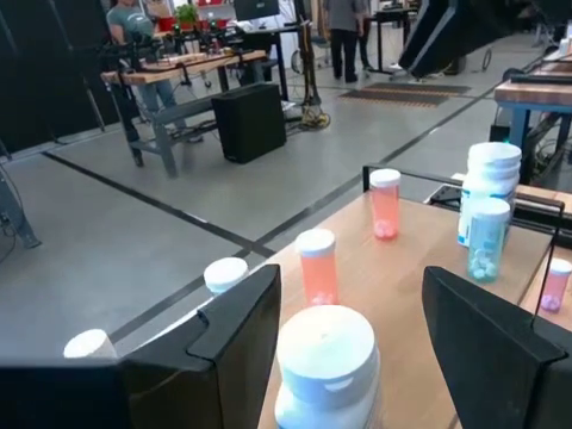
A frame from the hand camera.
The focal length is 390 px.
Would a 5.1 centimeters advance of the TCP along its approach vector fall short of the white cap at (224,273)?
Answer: Yes.
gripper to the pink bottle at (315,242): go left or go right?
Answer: Left.
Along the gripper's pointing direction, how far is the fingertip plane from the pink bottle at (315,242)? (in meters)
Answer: 0.134 meters.
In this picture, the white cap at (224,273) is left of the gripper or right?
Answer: Left.
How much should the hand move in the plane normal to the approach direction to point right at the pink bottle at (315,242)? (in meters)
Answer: 0.016 meters to the left and 0.045 meters down.
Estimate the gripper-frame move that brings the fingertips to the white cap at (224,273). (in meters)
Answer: 0.070 meters to the left, 0.055 meters down and 0.109 meters forward.
